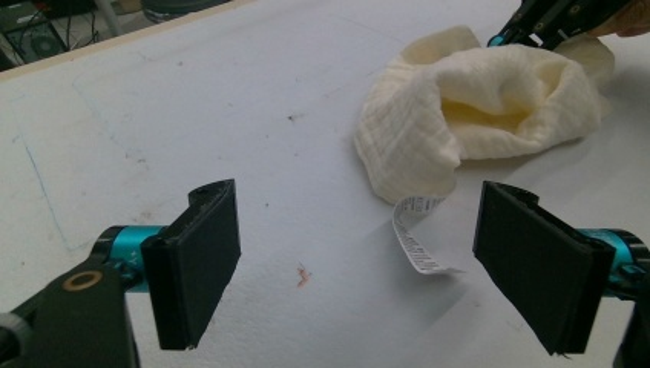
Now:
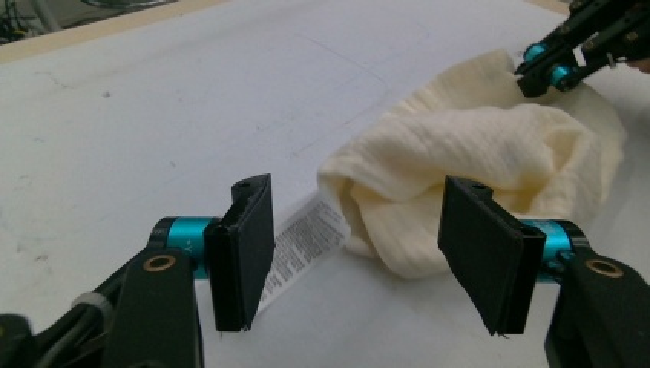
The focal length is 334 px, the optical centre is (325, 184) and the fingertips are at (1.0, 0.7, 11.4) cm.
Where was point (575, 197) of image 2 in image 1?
[556, 122]
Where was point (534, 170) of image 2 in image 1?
[522, 98]
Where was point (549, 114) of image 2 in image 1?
[534, 52]
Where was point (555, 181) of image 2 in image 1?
[538, 110]
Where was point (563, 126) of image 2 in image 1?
[548, 60]
